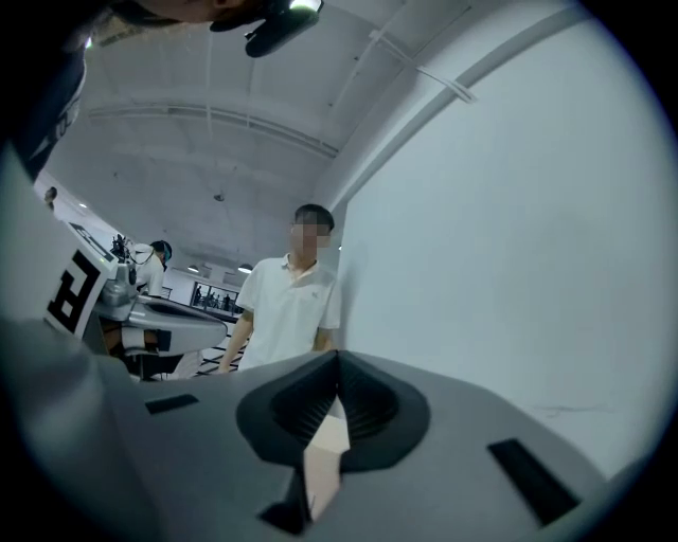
### From where this photo was taken, how far away is the spot at pixel (455, 267)? Report lengths in millimeters.
370 mm

### What's the camera depth reading for the spot at pixel (246, 184)? Report lengths in millimeters.
2744 mm

### The spot at pixel (397, 187) or the spot at pixel (468, 281): which one is farther away from the camera?
the spot at pixel (397, 187)

### Let me know the depth of the spot at pixel (284, 186). Report lengths in millimeters.
2827 mm

### Next, the distance between the spot at pixel (455, 267) and the spot at pixel (397, 187). Report lengths in millimeters.
490 mm

### How far apart are the spot at pixel (269, 136) and the spot at pixel (316, 278) in real space, point to point? Report lengths in millimeters.
2217 mm

### need distance the spot at pixel (468, 281) to the spot at pixel (284, 186)
Report lengths in millimeters.
3335 mm

### Give me the range from the camera to the spot at pixel (316, 278). Report lengths in millimeters.
709 mm

